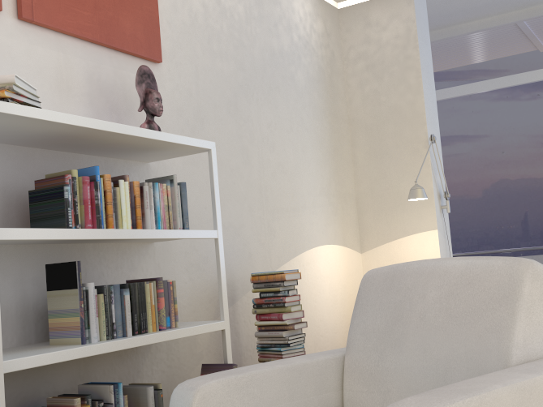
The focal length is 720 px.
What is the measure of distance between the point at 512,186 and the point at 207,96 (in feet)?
32.0

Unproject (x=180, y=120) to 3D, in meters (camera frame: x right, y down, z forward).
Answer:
(-0.54, -0.50, 4.30)

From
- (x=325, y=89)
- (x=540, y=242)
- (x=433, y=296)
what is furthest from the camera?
(x=540, y=242)

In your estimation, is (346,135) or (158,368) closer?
(158,368)

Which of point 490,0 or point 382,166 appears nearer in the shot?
point 382,166

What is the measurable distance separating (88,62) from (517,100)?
11.1m

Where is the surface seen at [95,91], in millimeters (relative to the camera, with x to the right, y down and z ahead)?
(-906, -578, 3702)

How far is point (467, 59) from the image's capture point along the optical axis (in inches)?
387

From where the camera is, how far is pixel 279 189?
5.24 m

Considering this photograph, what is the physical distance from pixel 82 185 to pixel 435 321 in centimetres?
163

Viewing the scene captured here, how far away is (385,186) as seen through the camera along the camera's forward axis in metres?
6.27

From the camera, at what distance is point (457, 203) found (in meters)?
12.9

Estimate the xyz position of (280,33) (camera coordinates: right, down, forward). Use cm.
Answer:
(7, -131, 554)

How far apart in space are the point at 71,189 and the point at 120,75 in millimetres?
1131

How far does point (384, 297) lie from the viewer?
2.26m

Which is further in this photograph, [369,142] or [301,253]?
[369,142]

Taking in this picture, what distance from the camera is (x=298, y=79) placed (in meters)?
5.71

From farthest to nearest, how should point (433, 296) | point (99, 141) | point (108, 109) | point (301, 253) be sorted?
1. point (301, 253)
2. point (108, 109)
3. point (99, 141)
4. point (433, 296)

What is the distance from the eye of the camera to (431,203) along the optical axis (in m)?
6.06

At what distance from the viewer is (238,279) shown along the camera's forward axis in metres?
4.63

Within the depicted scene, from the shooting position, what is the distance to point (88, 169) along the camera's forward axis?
122 inches

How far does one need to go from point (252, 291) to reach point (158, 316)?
1122 mm

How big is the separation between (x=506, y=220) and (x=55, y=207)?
445 inches
